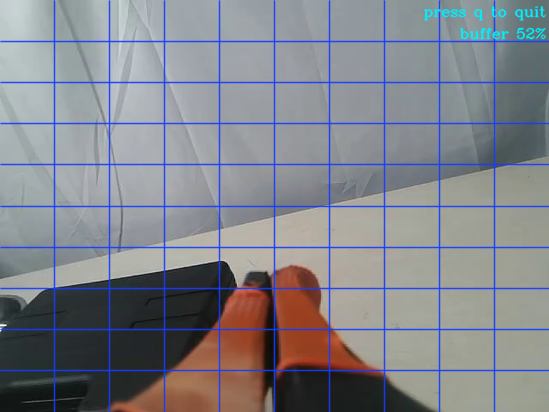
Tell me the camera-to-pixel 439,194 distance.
25.2 inches.

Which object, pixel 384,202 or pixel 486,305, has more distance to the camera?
Pixel 384,202.

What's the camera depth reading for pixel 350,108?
27.9 inches.

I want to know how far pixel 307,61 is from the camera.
27.0 inches.

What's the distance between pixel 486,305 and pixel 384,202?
10.6 inches.

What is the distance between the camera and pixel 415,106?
27.5 inches.

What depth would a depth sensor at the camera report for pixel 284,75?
27.5 inches.

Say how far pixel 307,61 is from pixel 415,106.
7.6 inches.

